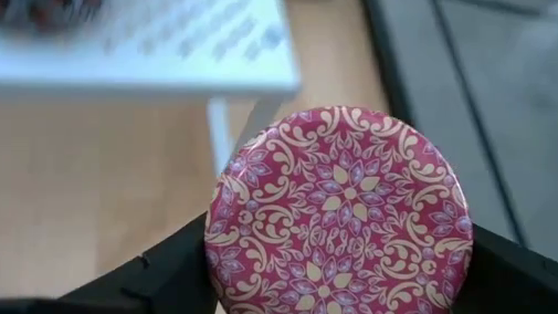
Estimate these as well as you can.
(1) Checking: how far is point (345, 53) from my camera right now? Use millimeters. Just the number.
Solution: 421
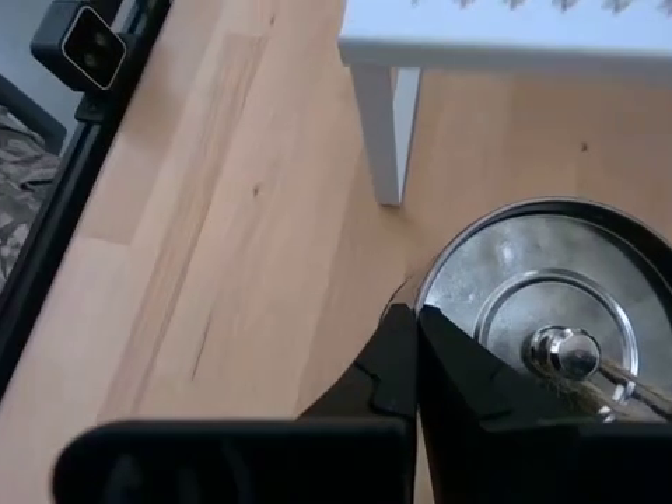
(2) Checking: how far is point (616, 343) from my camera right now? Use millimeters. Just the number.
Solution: 123
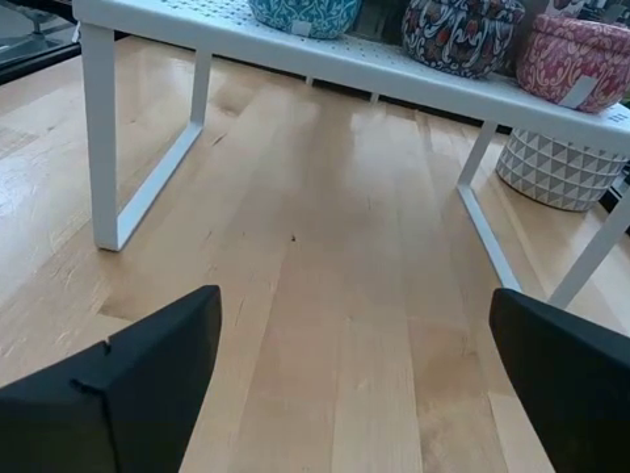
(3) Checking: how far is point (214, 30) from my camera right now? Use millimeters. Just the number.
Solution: 196
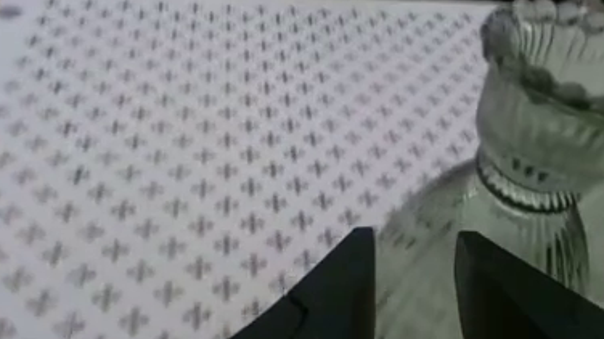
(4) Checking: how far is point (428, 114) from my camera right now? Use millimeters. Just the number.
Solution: 218
